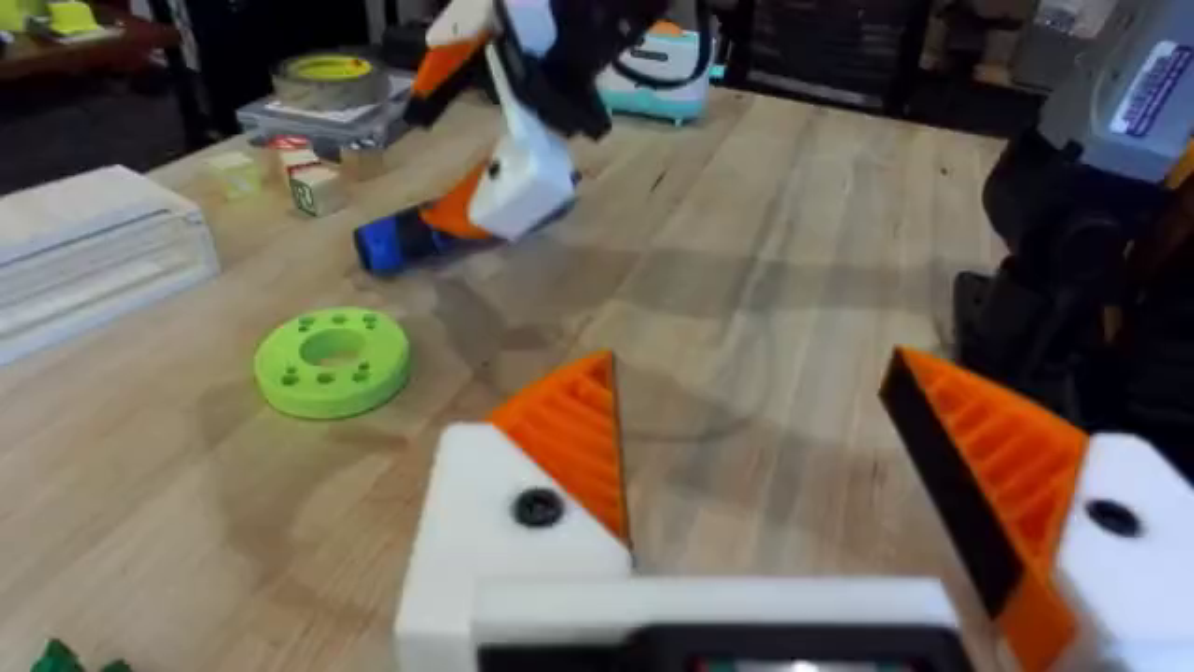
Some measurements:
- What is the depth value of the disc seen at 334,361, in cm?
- 42.2 centimetres or so.
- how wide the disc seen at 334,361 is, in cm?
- 8.9 centimetres, roughly.
